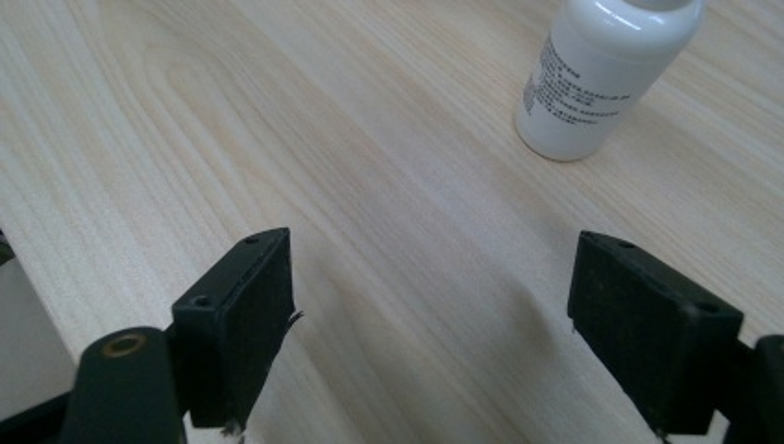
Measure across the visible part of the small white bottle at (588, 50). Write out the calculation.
Physical span ~ 2.9 cm
Edges: (555, 22), (641, 95)
Apparent span = sqrt((641 - 555)**2 + (95 - 22)**2) = 113 px
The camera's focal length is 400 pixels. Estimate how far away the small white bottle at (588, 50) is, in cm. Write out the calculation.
Distance from the camera = focal length * physical span / apparent span = 400 * 2.9 / 113 = 10.3 cm
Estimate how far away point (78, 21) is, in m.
0.152
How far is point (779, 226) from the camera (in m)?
0.125
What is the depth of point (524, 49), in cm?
15.1
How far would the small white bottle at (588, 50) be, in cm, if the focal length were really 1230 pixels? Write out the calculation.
Distance from the camera = focal length * physical span / apparent span = 1230 * 2.9 / 113 = 31.6 cm
